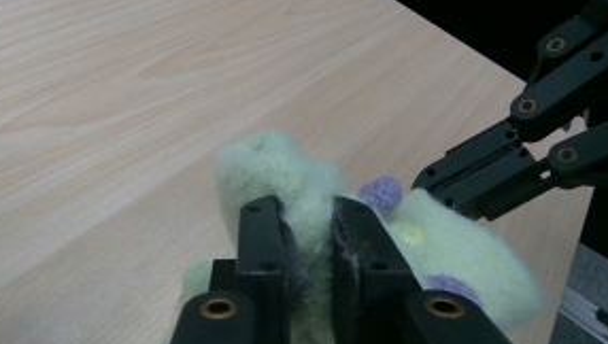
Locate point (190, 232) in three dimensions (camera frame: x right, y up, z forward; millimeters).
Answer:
(-51, -27, 202)

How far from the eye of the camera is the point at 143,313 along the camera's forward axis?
0.170 meters

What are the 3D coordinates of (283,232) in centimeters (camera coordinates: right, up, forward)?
(-0.4, -1.3, 9.6)

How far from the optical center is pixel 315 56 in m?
0.335

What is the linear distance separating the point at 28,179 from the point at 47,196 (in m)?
0.013

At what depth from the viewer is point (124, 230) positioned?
19.1cm

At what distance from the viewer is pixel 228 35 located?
0.317 meters

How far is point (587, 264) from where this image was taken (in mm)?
1192

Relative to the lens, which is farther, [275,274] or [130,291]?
[130,291]

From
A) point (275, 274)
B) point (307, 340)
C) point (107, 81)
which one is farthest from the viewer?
point (107, 81)

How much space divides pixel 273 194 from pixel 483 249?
0.184 feet

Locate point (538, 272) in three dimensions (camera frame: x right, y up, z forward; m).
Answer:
(0.128, -0.056, 0.260)

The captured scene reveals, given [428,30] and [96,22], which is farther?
[428,30]

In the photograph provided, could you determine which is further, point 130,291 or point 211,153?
point 211,153

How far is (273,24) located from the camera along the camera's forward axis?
0.346m

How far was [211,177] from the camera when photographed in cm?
22.7

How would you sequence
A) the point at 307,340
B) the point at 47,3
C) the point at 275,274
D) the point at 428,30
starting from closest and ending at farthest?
1. the point at 275,274
2. the point at 307,340
3. the point at 47,3
4. the point at 428,30

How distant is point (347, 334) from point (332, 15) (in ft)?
1.115

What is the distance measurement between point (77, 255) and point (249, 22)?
22.0cm

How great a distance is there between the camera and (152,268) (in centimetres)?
18.3

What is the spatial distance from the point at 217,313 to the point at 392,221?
0.267ft

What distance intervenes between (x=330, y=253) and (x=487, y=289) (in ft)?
0.126

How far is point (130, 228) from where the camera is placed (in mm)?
193
